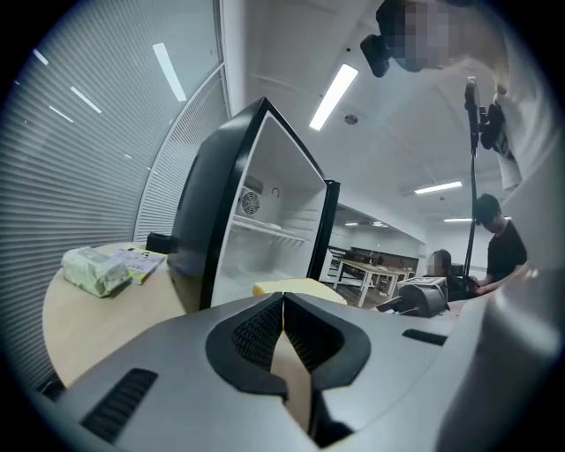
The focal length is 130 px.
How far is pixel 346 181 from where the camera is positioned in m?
3.219

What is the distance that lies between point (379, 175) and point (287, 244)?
4.110m

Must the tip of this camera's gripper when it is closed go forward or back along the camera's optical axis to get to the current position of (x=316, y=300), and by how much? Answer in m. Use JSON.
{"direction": "back", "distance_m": 0.019}

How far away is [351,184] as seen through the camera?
326.0 cm

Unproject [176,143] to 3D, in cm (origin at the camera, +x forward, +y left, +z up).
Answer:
(77.4, 82.9, 66.6)

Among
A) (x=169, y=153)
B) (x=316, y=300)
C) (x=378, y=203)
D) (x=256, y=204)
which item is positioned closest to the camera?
(x=316, y=300)

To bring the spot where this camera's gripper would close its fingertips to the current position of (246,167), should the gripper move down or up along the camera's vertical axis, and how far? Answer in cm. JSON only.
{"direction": "up", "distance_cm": 16.3}

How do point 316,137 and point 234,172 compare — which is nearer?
point 234,172

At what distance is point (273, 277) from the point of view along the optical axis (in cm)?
49.9

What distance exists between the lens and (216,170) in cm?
23.4

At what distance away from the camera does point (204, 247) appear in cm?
20.1

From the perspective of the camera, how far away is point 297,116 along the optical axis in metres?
2.336

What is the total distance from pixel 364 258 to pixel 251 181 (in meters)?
4.296

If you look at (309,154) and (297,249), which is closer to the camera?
(309,154)

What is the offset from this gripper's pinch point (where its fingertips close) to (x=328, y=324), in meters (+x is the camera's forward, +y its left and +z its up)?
(-0.048, -0.017, 0.001)

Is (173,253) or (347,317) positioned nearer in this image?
(347,317)

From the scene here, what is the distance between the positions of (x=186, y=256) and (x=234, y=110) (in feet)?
7.490

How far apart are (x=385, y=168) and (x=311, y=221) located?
4063 millimetres

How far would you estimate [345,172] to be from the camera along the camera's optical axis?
3152mm

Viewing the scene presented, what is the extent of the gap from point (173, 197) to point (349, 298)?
129.50 inches

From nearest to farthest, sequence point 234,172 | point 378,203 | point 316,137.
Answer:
point 234,172
point 316,137
point 378,203

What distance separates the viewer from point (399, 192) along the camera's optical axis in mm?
3427

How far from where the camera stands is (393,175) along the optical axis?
3081 millimetres

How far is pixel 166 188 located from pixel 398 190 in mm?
5365

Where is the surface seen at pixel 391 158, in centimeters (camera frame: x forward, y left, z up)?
(267.6, -283.1, 183.3)

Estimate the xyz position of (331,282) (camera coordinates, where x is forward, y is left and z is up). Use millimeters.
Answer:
(3219, -1265, -1383)

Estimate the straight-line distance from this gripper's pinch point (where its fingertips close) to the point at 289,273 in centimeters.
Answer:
45.5
